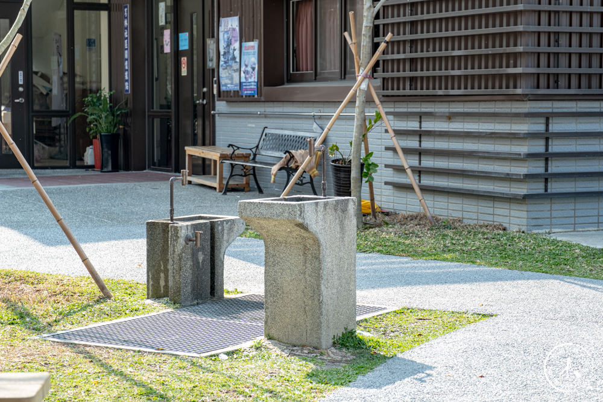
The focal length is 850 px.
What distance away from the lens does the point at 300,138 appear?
1182 centimetres

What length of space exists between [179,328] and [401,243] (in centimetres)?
357

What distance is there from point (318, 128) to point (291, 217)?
711 centimetres

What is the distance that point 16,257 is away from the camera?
7.42 m

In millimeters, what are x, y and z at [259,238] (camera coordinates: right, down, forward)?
(-424, 378, 8609)

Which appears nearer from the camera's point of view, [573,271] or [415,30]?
[573,271]

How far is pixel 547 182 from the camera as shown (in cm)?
883

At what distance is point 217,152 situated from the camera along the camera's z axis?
1254 cm

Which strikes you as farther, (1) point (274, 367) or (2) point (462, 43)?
(2) point (462, 43)

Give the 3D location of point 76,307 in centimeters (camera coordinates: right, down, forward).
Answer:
(-145, 68, 549)

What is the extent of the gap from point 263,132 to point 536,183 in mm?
4887

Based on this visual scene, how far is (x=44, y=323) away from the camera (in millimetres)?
5090

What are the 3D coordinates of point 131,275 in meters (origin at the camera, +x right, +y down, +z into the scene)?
(-1.35, 0.59, 6.72)

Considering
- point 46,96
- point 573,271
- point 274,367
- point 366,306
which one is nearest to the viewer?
point 274,367

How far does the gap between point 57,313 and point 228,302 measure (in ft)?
3.66

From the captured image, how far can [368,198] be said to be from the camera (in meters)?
10.7

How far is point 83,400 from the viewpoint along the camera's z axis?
12.0 ft

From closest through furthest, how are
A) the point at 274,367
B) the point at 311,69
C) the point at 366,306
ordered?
the point at 274,367 → the point at 366,306 → the point at 311,69

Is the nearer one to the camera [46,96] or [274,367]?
[274,367]

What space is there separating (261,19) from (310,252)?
8.55m

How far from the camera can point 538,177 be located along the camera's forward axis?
870cm

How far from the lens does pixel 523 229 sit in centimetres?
877

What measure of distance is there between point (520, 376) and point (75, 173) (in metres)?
12.7
